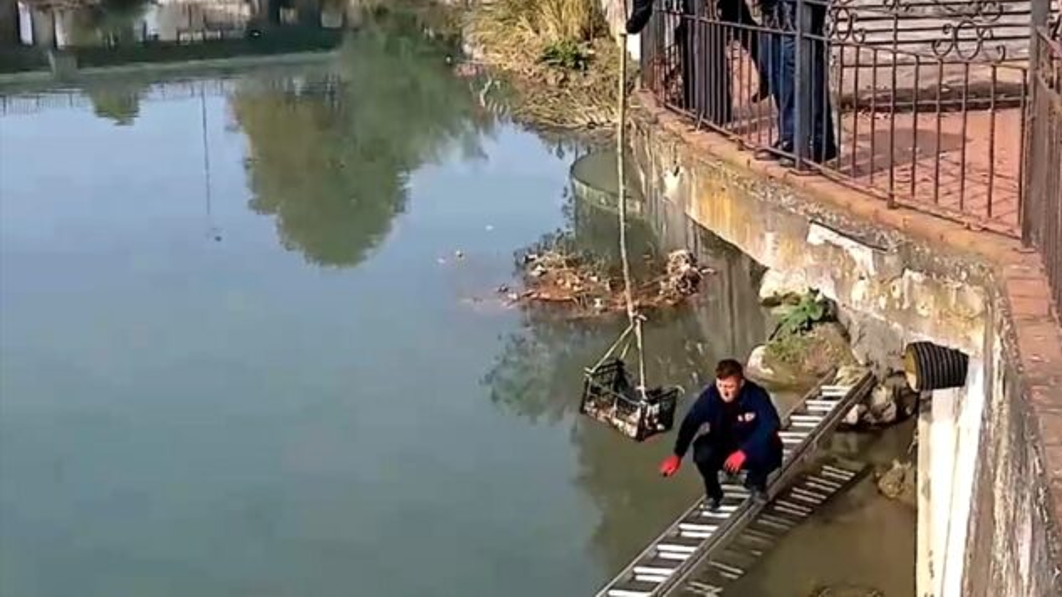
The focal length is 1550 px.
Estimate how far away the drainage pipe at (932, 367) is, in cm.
637.1
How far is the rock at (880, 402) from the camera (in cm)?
1093.8
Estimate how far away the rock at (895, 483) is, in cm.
1013.3
